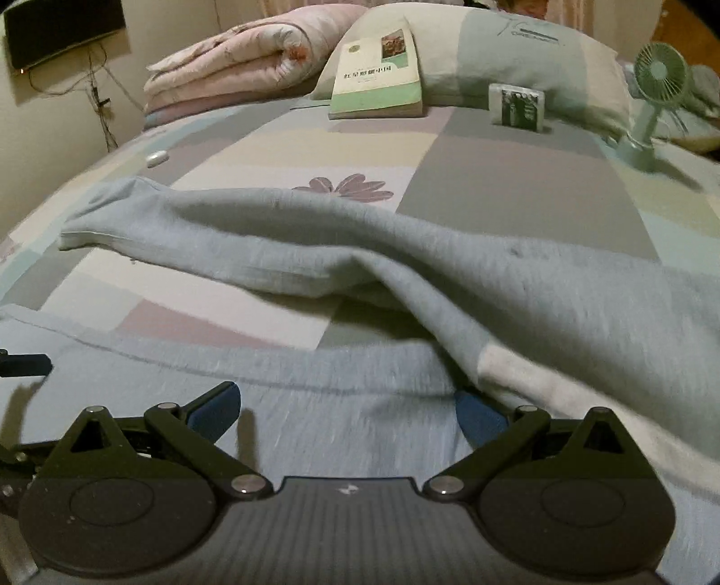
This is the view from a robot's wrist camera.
closer to viewer point 244,40 vs the pillow located at 517,49 ... the pillow located at 517,49
nearer to lens (point 424,161 / point 637,303) ... point 637,303
which nearer point 600,398 or point 367,402 ... point 600,398
point 345,243 distance from viewpoint ... 18.6 cm
lens-to-point 500,315 distance ... 13.2 cm
Distance (point 424,161, point 367,402) ... 28.7 cm
point 244,40 to the pillow located at 517,49 straight line ... 69.3 cm
